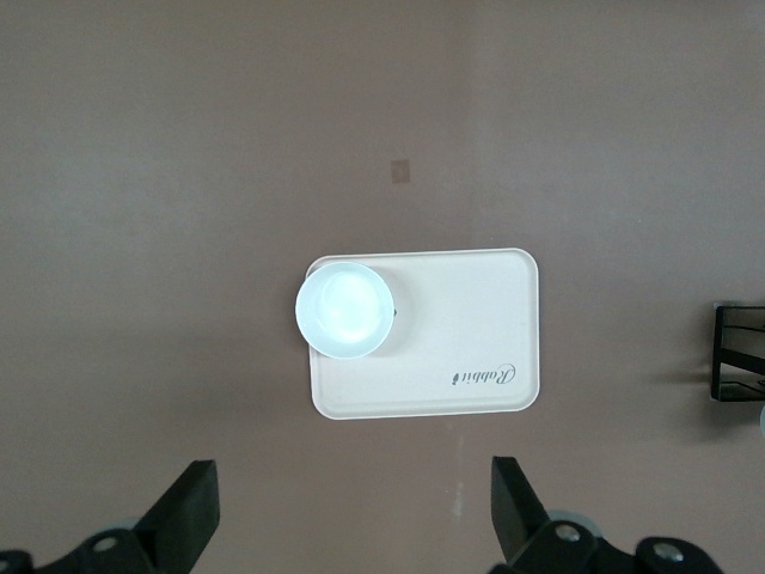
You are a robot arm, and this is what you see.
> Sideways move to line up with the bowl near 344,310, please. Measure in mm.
From here, 44 mm to the left.
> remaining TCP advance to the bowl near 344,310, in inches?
17.1 in along the approach axis.
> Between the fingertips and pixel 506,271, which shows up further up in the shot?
Pixel 506,271 is further up in the shot.
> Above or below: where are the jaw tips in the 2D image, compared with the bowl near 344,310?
In the 2D image, the jaw tips are below the bowl near 344,310.
